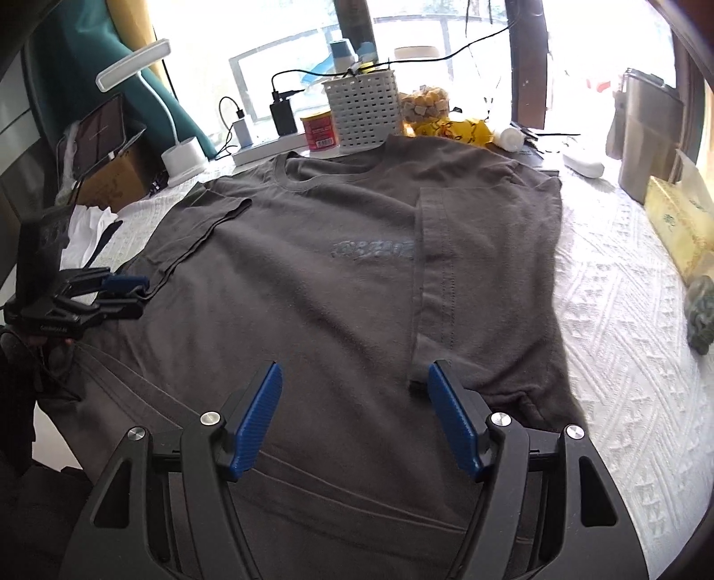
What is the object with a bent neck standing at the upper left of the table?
It is a white desk lamp.
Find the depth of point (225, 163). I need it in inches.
19.0 inches, roughly.
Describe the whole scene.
A dark garment is spread over a table with a white textured cloth, with part of it folded inward. Behind it, a lamp, a basket, cables and other small items sit near bright windows. Gripper jaws with blue pads reach in from the bottom, and another dark device with blue parts is at the left.
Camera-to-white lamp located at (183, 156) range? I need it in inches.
18.6 inches, roughly.
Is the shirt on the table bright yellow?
No, it's dark grey.
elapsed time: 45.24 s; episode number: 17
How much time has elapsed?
The elapsed time is 45.24 s.
